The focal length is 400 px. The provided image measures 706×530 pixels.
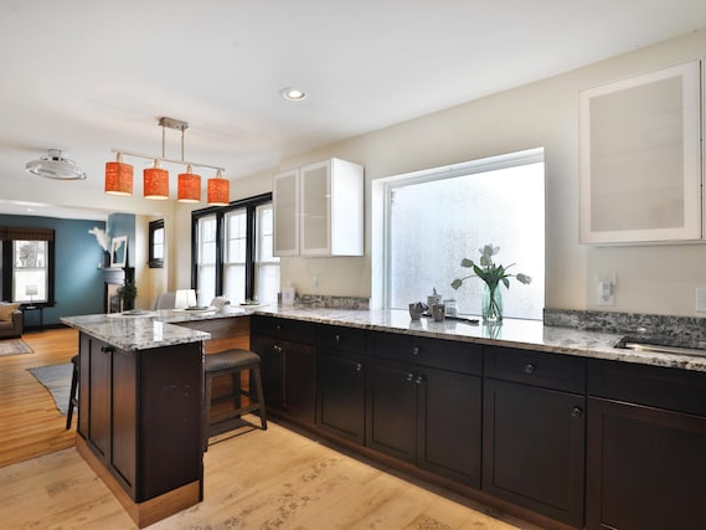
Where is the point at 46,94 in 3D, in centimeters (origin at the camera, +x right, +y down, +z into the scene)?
(-205, -113, 264)

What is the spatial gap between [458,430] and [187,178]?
2.50 m

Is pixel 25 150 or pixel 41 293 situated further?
pixel 41 293

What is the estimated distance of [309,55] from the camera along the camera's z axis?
7.27 feet

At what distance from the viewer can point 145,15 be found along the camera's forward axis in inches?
72.0

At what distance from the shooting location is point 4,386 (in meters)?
4.23

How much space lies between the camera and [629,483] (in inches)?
67.6

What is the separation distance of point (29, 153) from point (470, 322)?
4415mm

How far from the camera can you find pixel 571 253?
2.40 m

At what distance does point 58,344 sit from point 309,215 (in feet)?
19.2

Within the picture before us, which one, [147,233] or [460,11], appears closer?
[460,11]

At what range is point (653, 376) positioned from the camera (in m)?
1.66

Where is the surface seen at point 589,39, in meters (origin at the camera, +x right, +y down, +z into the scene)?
(1.21, -1.15, 2.10)

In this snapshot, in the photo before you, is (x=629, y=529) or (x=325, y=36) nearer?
(x=629, y=529)

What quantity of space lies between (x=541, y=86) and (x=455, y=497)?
2.47 m

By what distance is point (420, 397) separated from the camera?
92.9 inches

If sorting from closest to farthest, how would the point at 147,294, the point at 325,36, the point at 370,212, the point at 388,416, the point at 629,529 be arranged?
the point at 629,529
the point at 325,36
the point at 388,416
the point at 370,212
the point at 147,294

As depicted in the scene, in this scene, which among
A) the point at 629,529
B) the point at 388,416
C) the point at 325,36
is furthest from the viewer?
the point at 388,416

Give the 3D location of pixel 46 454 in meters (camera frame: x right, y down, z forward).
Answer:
(-2.07, 1.28, 2.67)

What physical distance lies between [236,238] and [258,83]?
309cm

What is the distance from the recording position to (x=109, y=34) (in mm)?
1969

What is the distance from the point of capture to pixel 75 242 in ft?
28.4

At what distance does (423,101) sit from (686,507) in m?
2.55
